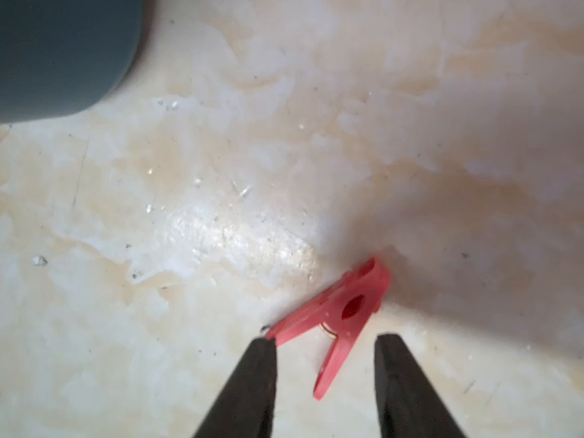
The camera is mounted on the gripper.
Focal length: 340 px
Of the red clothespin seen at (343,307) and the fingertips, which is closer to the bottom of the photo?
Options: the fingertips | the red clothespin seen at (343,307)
the fingertips
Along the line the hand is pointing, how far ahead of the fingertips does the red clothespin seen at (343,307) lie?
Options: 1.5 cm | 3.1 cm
3.1 cm
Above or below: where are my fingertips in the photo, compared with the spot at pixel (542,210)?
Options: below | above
below
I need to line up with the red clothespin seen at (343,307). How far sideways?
0.4 cm right
